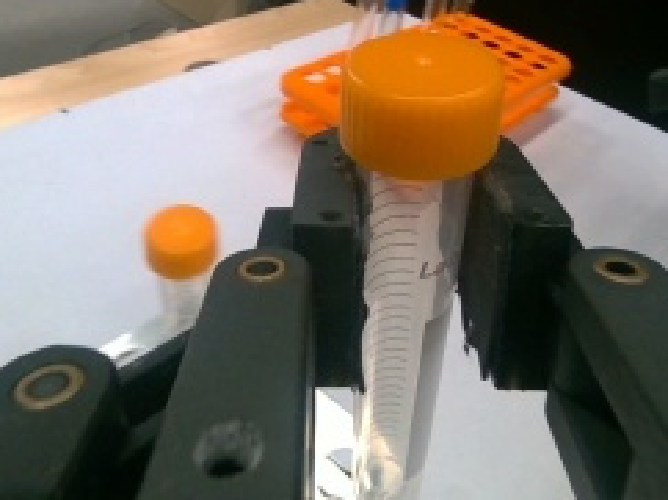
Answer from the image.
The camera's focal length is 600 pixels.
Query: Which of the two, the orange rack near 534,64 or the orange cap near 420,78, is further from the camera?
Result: orange rack
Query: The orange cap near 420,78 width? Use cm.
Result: 2.2
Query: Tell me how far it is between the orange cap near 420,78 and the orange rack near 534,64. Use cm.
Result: 45.4
